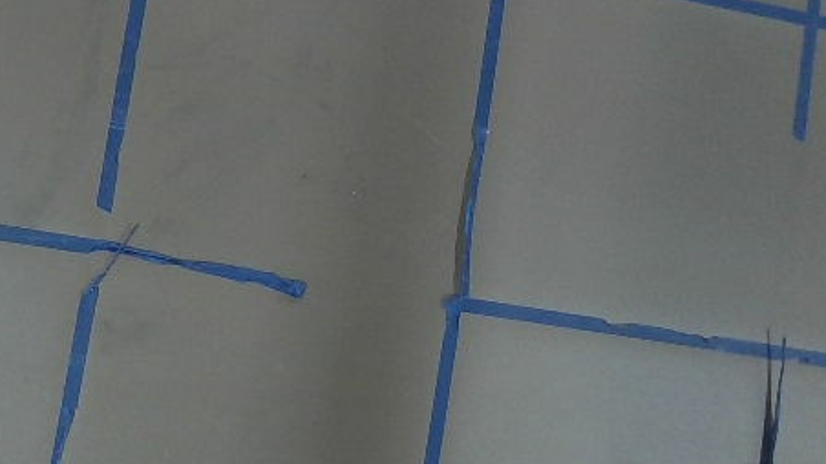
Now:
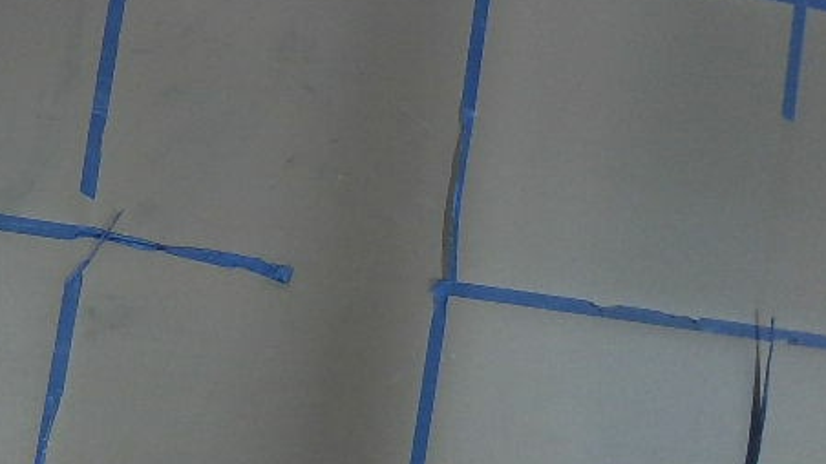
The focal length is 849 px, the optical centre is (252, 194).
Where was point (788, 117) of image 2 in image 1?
[799, 137]
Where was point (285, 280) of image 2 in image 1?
[299, 294]
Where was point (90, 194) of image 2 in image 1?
[107, 208]
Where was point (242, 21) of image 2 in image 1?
[258, 38]
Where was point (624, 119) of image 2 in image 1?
[635, 138]
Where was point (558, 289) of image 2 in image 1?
[570, 306]
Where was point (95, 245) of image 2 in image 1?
[111, 259]
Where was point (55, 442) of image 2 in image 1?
[69, 454]
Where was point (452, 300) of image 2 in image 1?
[464, 316]
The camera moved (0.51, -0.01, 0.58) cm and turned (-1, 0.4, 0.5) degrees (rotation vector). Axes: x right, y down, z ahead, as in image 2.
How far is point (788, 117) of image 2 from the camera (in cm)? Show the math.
Match in image 1: (799, 137)
Lens distortion: small
With the camera's turn undone = (799, 137) rotated by (1, -0.4, -0.5) degrees = (791, 118)
Shift in x = 791 - 788 = 3 px, too small to triangulate
Depth ≈ 59.5 cm
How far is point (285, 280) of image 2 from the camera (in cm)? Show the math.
Match in image 1: (299, 294)
Lens distortion: small
With the camera's turn undone = (299, 294) rotated by (1, -0.4, -0.5) degrees = (294, 279)
Shift in x = 294 - 285 = 9 px, too small to triangulate
Depth ≈ 54.7 cm
